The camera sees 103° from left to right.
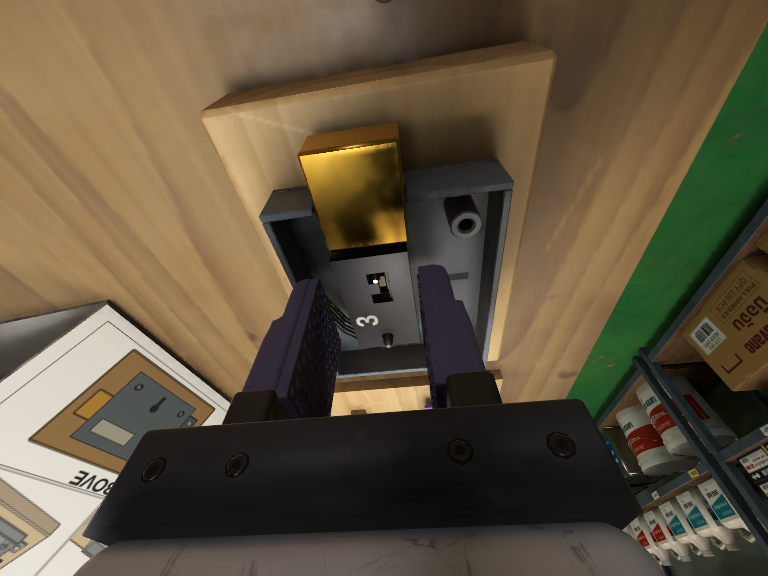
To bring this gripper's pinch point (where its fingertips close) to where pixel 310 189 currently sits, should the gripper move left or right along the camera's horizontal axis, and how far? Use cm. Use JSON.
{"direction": "left", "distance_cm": 2.1}

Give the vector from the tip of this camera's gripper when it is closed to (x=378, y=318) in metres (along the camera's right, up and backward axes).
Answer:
(0.001, -0.006, -0.018)

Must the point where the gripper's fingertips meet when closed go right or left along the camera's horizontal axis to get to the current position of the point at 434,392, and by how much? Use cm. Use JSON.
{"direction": "right", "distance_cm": 1.7}

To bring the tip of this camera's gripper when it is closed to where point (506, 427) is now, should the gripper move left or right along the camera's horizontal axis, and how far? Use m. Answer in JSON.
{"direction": "right", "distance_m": 0.027}

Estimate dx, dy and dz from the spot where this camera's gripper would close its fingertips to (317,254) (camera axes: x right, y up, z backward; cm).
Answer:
(-2.7, 2.4, -1.2)

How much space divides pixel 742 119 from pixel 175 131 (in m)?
1.469

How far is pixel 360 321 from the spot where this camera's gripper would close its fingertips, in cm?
2.3

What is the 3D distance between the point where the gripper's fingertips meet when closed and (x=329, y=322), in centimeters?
2.0

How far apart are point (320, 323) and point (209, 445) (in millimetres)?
55

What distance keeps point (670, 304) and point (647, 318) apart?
113mm

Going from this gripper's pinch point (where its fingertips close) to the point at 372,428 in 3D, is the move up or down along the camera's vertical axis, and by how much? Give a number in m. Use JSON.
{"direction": "down", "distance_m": 0.020}

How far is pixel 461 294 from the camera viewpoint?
0.529 feet

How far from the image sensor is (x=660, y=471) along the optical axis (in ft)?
6.123

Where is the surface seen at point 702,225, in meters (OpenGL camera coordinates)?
(1.209, 0.237, -1.177)

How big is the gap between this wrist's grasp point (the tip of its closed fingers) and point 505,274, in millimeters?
71

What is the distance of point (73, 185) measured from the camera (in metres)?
0.153

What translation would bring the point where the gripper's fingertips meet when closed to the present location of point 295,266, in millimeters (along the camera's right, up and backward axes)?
(-34, 17, 0)

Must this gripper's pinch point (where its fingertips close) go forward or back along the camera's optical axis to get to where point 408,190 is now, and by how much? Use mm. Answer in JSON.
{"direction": "back", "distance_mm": 24}

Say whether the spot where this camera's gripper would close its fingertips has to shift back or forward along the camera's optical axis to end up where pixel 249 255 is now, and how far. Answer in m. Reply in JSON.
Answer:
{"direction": "forward", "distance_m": 0.053}

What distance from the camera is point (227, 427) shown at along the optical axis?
68 millimetres
